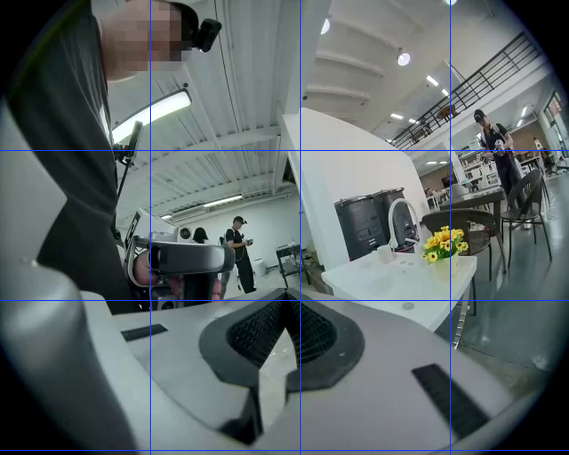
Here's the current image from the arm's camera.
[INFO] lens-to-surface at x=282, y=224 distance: 13.9 ft
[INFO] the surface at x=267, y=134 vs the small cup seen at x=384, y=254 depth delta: 4.1 ft
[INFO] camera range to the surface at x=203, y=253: 0.4 ft
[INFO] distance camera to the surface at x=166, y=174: 7.0 ft
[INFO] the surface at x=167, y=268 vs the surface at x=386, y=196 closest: The surface at x=167, y=268
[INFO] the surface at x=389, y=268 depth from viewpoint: 2.1 ft
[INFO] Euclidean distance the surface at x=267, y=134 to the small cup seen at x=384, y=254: 7.4 ft
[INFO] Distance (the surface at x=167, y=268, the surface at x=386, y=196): 8.1 ft
